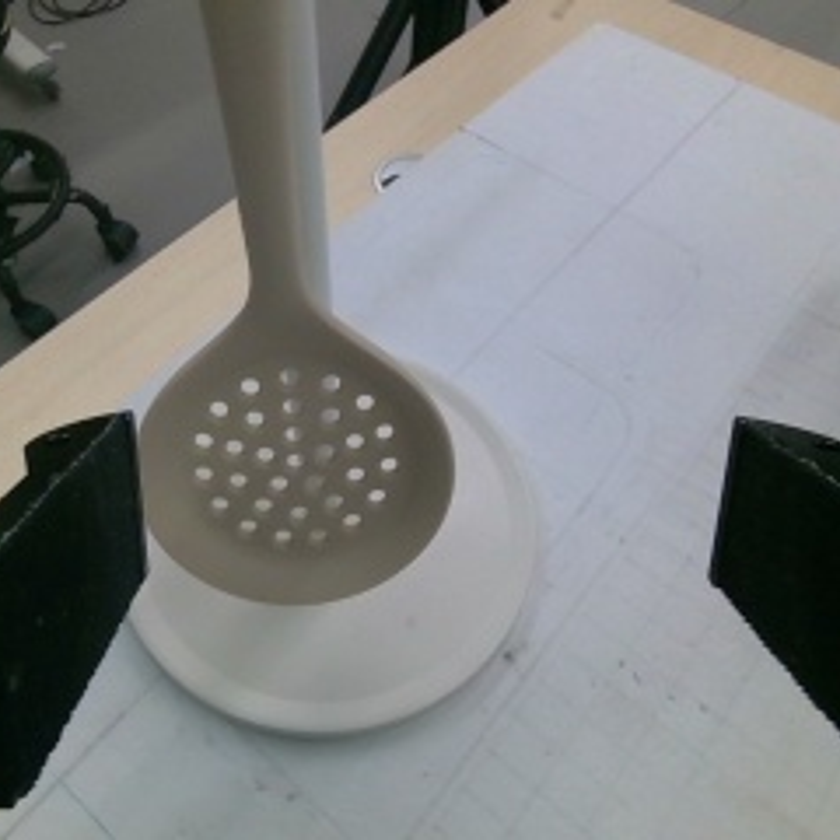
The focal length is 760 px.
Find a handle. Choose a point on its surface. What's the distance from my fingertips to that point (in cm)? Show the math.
Where the fingertips would meet: at (418, 470), depth ≈ 11.4 cm
Handle: at (274, 145), depth ≈ 18.5 cm
Ahead = object depth - fingertip depth = 18.5 - 11.4 = 7.1 cm
Right of the fingertips ≈ -2.9 cm
Down from the fingertips ≈ -7.5 cm
Distance = √(ahead² + right² + down²) = √(7.1² + (-2.9)² + (-7.5)²) = 10.7 cm
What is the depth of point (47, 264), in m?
1.353
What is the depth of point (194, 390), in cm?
23.7
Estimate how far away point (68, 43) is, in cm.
170.0
